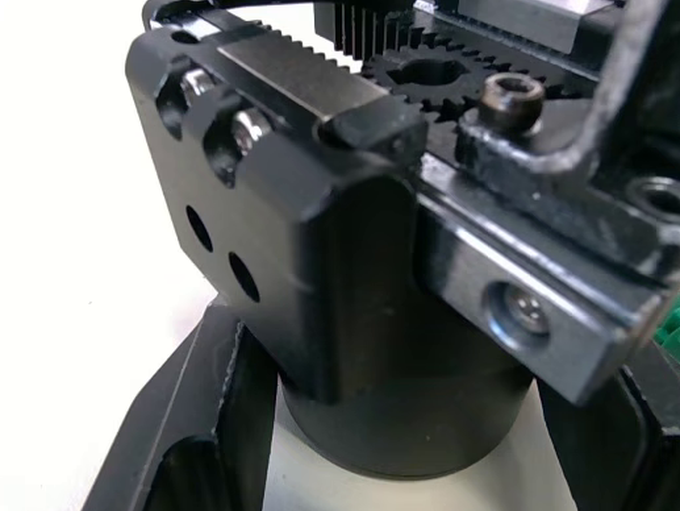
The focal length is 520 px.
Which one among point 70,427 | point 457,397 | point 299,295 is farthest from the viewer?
point 70,427

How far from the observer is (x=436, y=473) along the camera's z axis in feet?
0.281

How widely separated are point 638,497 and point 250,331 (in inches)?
2.08

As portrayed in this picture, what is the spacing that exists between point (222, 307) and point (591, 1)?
0.065 m

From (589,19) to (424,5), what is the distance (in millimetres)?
26

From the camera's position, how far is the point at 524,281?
48mm

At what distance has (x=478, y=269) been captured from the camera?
0.168ft

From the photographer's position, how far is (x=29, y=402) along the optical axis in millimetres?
102

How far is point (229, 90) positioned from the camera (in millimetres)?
58

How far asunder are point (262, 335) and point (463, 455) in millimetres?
41

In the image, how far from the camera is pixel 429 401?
73mm

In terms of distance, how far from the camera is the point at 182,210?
0.225 ft

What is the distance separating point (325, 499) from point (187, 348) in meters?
0.040

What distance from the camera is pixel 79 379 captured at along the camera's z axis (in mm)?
105

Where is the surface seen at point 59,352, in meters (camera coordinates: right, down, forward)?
(-0.058, 0.020, 0.110)

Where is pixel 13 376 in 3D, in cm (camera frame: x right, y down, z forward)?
(-6.6, 2.4, 10.6)

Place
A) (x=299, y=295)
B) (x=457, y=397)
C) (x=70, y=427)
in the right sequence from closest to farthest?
1. (x=299, y=295)
2. (x=457, y=397)
3. (x=70, y=427)

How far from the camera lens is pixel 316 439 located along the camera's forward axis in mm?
84

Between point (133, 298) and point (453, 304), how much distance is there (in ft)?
0.284

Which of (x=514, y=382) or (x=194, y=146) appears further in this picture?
(x=514, y=382)

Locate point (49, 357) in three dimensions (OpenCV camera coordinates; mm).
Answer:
(-60, 21, 109)

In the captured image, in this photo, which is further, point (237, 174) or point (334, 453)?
point (334, 453)
